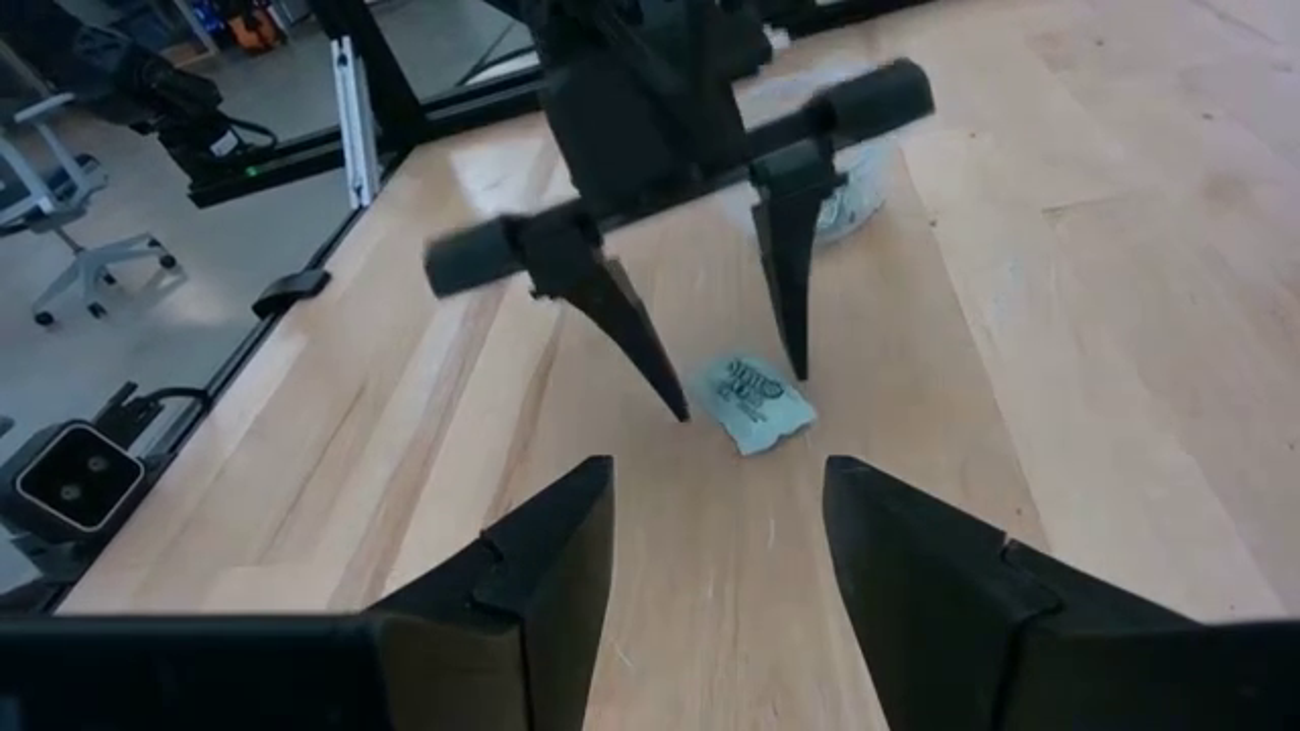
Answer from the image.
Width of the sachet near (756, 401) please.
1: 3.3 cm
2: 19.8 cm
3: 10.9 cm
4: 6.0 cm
1
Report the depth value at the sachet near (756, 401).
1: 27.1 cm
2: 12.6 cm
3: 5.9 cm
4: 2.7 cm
1
